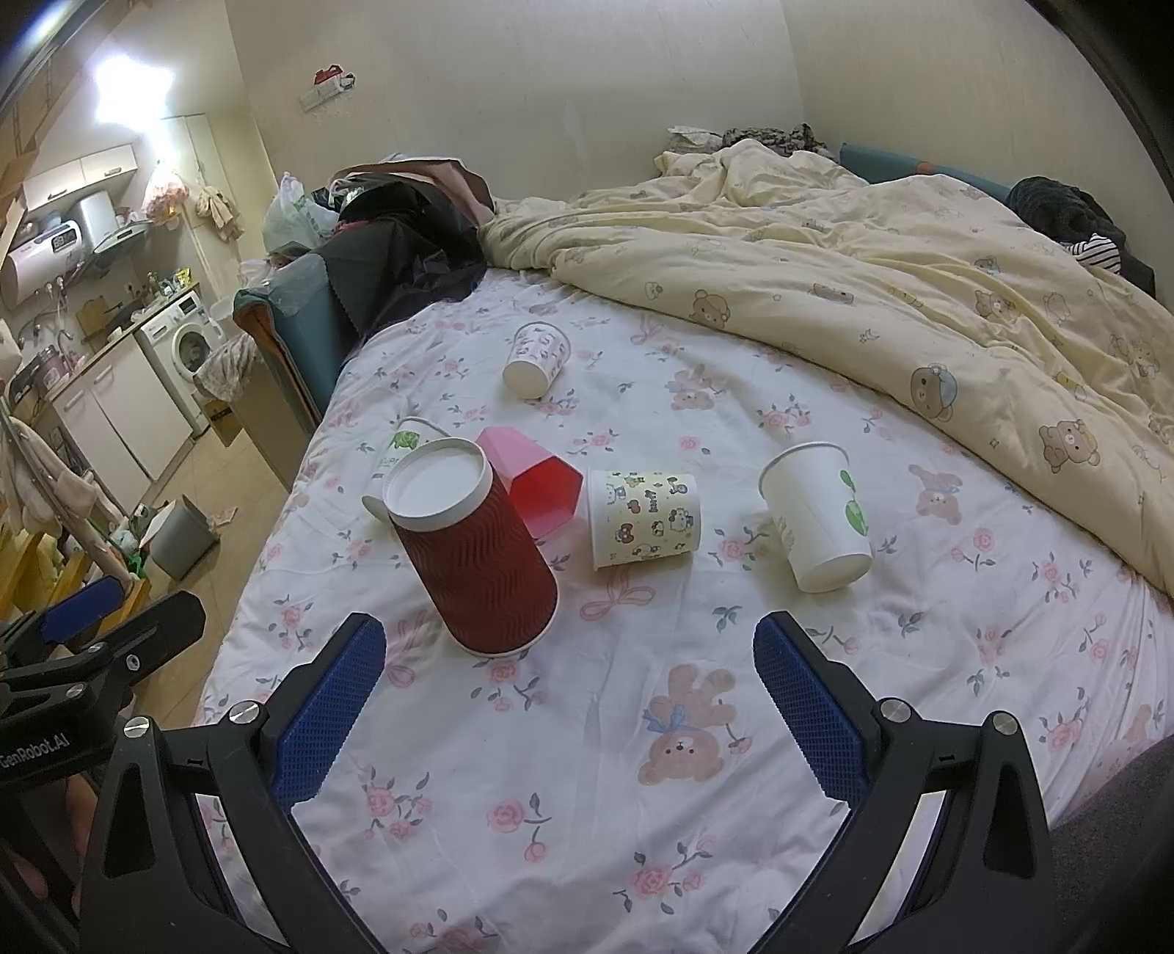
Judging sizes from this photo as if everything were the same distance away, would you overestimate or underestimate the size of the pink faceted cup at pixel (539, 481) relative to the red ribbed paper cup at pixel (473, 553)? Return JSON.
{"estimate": "underestimate"}
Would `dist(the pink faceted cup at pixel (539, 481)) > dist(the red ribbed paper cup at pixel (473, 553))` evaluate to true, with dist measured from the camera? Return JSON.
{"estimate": "yes"}
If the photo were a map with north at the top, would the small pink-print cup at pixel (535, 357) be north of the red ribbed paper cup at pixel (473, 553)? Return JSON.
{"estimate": "yes"}
